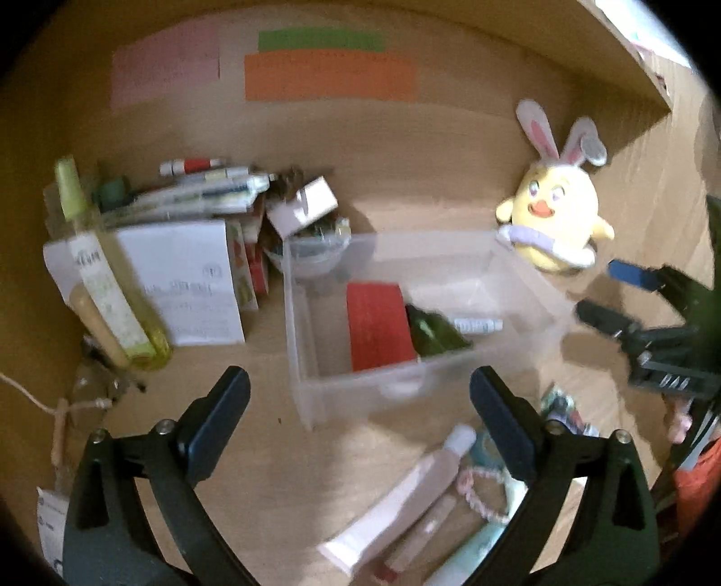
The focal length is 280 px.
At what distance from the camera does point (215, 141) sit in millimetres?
260

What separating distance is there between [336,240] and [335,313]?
80 millimetres

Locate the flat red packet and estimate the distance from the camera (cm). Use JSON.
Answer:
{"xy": [379, 326], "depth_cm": 24.5}

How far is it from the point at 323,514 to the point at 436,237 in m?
0.287

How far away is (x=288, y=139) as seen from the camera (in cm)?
29.0

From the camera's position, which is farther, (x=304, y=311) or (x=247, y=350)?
(x=304, y=311)

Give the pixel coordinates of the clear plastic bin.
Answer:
(360,392)

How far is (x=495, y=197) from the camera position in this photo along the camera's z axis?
0.425 metres

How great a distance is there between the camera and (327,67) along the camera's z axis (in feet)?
0.790

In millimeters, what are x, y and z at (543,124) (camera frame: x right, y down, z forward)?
(289, -265, 305)

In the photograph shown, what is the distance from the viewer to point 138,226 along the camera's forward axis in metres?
0.163

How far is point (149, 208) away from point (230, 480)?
23.8 centimetres

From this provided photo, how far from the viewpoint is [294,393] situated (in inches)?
5.85

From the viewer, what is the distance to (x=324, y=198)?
0.926 ft

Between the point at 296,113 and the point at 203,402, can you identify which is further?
the point at 296,113

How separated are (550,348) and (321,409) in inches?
9.08

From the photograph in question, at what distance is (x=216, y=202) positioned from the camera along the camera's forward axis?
0.203 metres

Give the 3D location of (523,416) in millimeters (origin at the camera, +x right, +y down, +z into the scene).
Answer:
(51, 39, 69)

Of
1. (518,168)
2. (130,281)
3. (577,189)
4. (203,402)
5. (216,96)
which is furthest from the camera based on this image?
(518,168)
